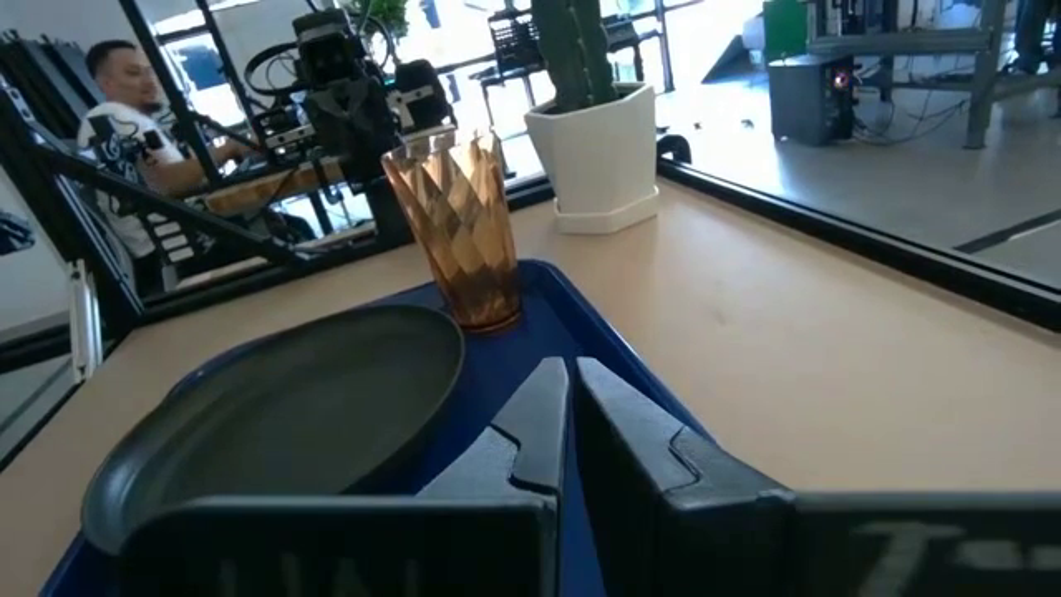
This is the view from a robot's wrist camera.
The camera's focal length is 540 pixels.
> What is the length of the amber cup at its widest or tallest, whichever is longer? A rough figure will do.
0.16 m
> Could you tell me the width of the amber cup? A rough figure will do.
0.08 m
> Range to the amber cup? A rough figure will do.
0.42 m
